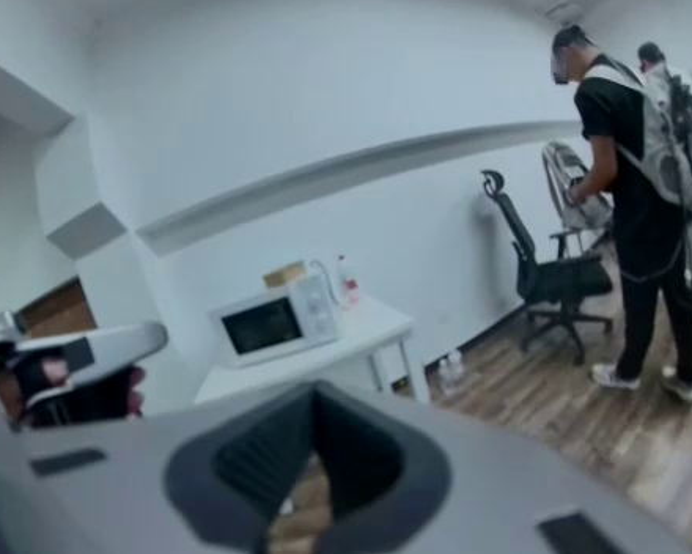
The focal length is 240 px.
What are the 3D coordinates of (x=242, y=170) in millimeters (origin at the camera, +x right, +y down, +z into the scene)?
(-489, -517, 1006)

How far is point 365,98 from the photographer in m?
1.136

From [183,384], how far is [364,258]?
119.8cm

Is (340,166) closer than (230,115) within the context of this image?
No

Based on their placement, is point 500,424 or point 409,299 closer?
point 500,424

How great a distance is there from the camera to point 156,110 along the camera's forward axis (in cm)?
83.3

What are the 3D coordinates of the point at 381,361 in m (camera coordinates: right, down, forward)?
(0.220, 0.509, 1.399)

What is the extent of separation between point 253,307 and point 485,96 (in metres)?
2.051

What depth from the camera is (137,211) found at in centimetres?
87.5

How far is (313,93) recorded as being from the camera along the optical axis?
105.7 centimetres

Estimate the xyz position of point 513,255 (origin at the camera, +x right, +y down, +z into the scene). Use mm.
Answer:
(1340, -157, 1715)

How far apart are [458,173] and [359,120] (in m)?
0.805

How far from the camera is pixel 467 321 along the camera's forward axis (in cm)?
163.5

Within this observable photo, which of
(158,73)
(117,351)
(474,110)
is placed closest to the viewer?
(117,351)

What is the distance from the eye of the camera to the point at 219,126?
94.6cm

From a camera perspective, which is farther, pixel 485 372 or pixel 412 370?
pixel 485 372

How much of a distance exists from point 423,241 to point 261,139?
1.107 meters

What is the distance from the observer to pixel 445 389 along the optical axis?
1.384m

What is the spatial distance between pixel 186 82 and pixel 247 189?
2.361 ft

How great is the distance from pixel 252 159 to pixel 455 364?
5.415 ft

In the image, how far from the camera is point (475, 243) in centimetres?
158.9

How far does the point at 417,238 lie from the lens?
145.0cm

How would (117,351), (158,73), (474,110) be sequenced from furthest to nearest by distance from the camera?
(474,110)
(158,73)
(117,351)
